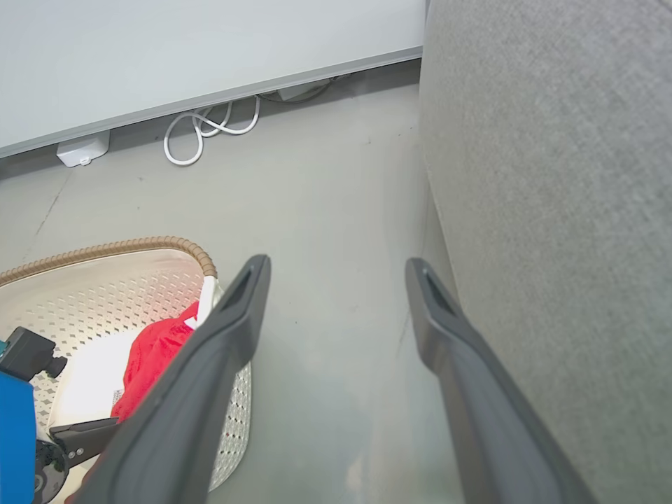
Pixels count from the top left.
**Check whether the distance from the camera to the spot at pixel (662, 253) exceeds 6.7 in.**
No

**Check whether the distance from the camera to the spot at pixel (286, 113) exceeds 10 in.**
Yes

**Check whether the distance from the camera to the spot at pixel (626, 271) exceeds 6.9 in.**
No

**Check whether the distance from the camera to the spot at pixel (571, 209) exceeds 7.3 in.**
No

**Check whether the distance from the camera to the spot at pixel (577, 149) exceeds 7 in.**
No

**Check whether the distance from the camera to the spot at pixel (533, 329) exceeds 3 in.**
Yes

